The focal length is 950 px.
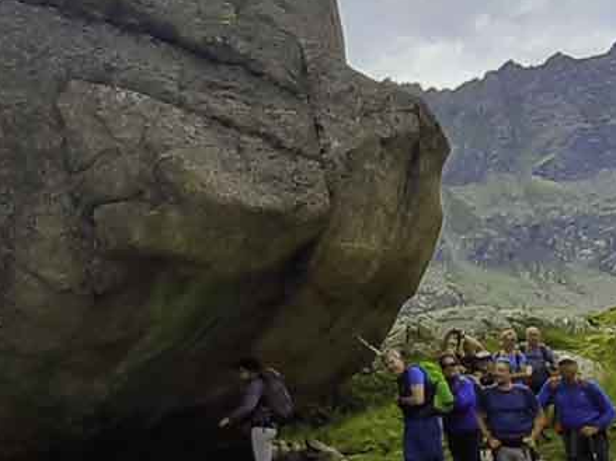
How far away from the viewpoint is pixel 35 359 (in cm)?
1368

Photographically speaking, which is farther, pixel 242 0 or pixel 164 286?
pixel 242 0

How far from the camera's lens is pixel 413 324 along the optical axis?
4411 cm

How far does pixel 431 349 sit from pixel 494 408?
879 inches

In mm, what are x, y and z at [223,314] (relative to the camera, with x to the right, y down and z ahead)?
(-1404, 1355, 15569)

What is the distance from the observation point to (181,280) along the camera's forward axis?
14284 mm

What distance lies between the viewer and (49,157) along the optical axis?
13586mm

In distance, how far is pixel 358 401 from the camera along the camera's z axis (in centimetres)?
3088

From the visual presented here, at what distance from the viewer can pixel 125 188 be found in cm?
1359

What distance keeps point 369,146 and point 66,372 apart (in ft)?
20.6

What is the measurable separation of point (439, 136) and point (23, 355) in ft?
29.0

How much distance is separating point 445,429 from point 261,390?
3.06 metres

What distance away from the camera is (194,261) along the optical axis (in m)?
14.1

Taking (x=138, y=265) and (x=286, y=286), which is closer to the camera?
(x=138, y=265)

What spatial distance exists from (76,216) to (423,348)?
88.1 ft

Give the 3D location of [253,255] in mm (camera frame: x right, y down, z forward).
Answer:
(-888, 379, 14830)

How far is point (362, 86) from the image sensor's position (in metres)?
17.4

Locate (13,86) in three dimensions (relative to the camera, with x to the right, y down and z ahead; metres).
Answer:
(-4.47, -2.22, 13.89)

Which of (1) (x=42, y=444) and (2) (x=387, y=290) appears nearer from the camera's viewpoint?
(1) (x=42, y=444)

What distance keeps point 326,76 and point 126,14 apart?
3664mm

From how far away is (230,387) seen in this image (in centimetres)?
1716
